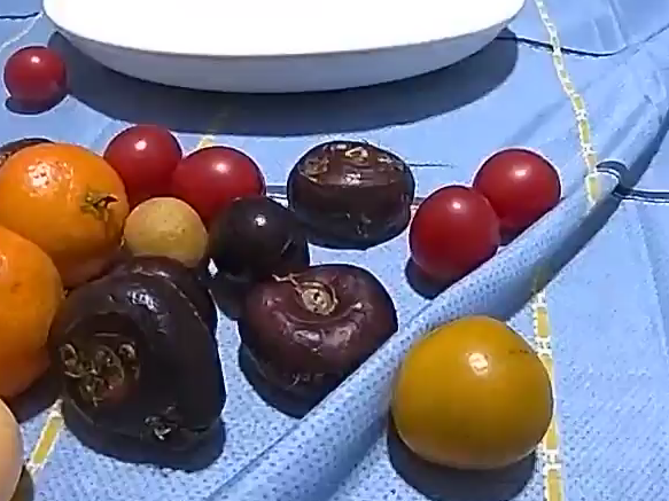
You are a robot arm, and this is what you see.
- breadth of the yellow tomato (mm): 37
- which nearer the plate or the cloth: cloth
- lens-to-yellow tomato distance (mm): 155
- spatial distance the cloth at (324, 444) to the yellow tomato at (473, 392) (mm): 36
